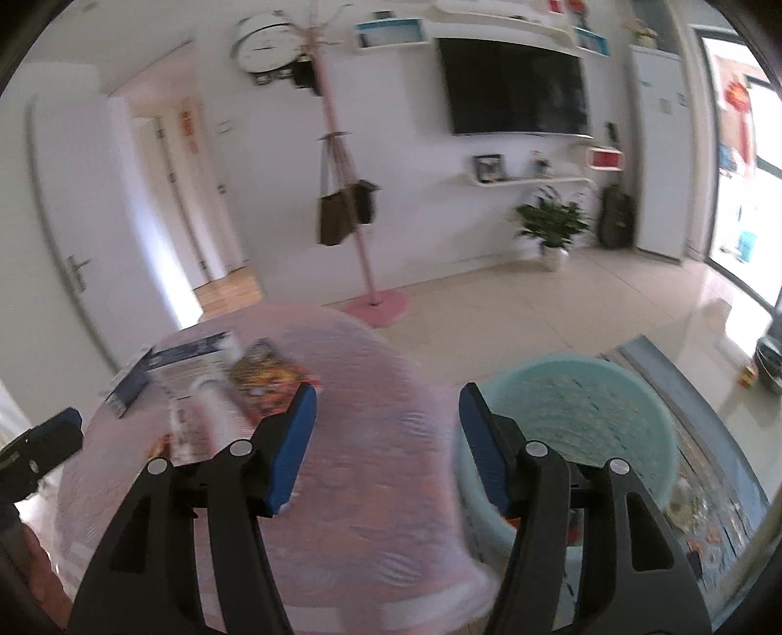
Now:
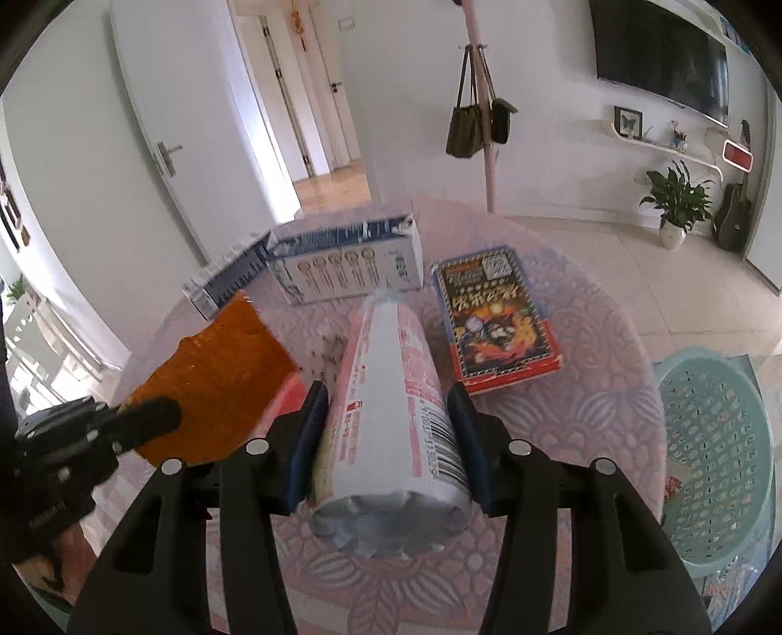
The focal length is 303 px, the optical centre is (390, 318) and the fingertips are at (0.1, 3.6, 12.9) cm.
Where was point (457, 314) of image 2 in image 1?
[244, 388]
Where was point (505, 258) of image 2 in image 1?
[267, 346]
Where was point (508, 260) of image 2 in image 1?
[269, 346]
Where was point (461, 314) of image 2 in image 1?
[246, 388]
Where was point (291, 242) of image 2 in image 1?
[161, 356]
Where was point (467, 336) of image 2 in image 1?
[256, 400]
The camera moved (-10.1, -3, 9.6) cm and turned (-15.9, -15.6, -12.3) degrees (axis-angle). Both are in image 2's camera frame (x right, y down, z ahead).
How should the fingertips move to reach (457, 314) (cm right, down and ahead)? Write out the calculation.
In image 1: (244, 388)
Lens distortion: too large to triangulate
Estimated depth ~ 17.3 cm
Right of the camera = (x - centre x) * depth / focal length = (457 - 390) * 17.3 / 303 = 3.8 cm
Down from the camera = (y - centre y) * depth / focal length = (314 - 318) * 17.3 / 303 = -0.2 cm
From the fingertips = (right, down, depth) - fingertips = (3.8, -0.2, 17.3) - (0.1, 3.6, 12.9) = (3.7, -3.8, 4.4) cm
Between the fingers? no
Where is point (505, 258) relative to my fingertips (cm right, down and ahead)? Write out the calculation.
In image 1: (267, 346)
Lens distortion: too large to triangulate
Estimated depth ~ 18.5 cm
Right of the camera ~ 7.5 cm
Down from the camera ~ -3.9 cm
From the fingertips = (right, down, depth) - fingertips = (7.5, -3.9, 18.5) - (0.1, 3.6, 12.9) = (7.4, -7.5, 5.6) cm
Between the fingers? no
